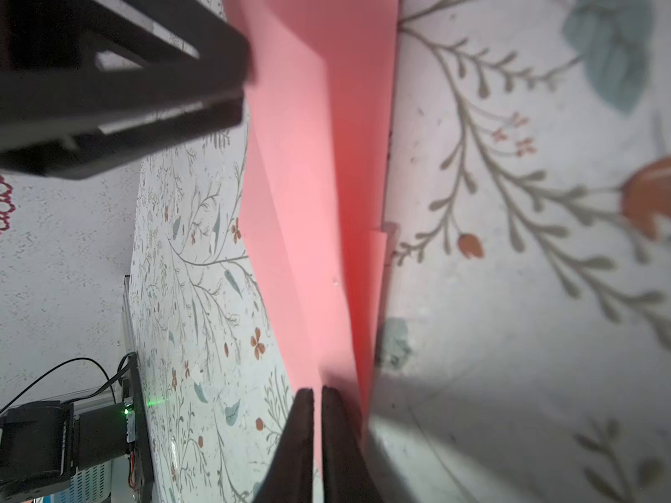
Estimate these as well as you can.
Going by depth from the camera, is pixel x=60, y=317 the nearer one relative to pixel x=565, y=127?
[A] No [B] Yes
[A] No
Going by depth from the camera, is pixel x=62, y=206 the nearer one relative to pixel x=382, y=407?
[A] Yes [B] No
[B] No
How far away from the viewer does pixel x=440, y=182 sit?
[A] 4.5 cm [B] 7.2 cm
[B] 7.2 cm
Quick one: depth of pixel x=208, y=66?
[A] 16.4 cm [B] 7.9 cm
[B] 7.9 cm
I want to know how far pixel x=60, y=317 is from pixel x=382, y=407.
[A] 130.8 cm [B] 72.6 cm [C] 235.9 cm [D] 40.2 cm
[B] 72.6 cm
